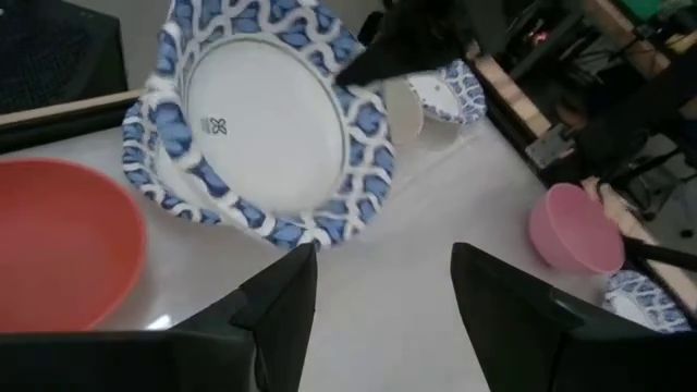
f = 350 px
<question>Pixel [308, 286] and pixel [197, 112]: which of them is farther from the lens?</question>
<answer>pixel [197, 112]</answer>
<question>What's the camera's distance to pixel [283, 305] (inches)? Leave out the unit.</question>
<answer>2.8</answer>
<question>Compare pixel [465, 156] with pixel [65, 302]: which one is closer to the camera?</question>
<answer>pixel [65, 302]</answer>
<question>Which is closer: pixel [172, 364], pixel [252, 261]?</question>
<answer>pixel [172, 364]</answer>
<question>How far is it from pixel [65, 302] over to pixel [252, 261] (inches)? Leave out the unit.</question>
<answer>6.2</answer>
<question>Roughly how far is pixel [172, 364] from pixel [308, 286] in the actual scene (inches)? Leave out the unit.</question>
<answer>2.2</answer>
